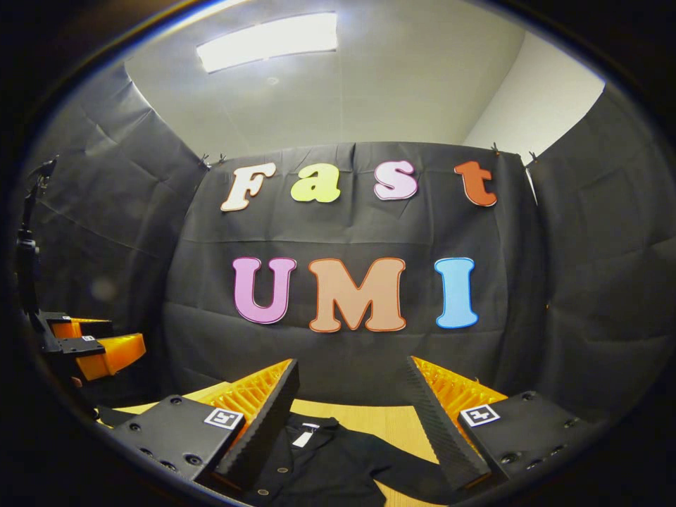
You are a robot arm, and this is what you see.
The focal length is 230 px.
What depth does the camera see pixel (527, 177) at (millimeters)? About 898 millimeters from the camera.
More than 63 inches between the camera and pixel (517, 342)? No.
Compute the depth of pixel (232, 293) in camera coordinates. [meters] I'd estimate 0.911 meters.
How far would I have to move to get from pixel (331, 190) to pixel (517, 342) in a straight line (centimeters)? Just about 110.2 centimeters.
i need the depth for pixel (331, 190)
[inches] Around 40.4 inches.
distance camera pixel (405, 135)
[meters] Maybe 2.222 meters.
